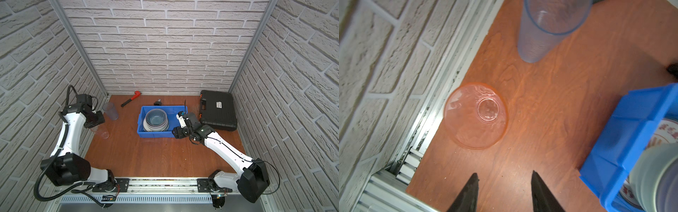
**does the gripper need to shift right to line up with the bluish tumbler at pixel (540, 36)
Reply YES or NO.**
YES

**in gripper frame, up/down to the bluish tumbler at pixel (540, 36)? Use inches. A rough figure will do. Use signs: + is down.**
-4

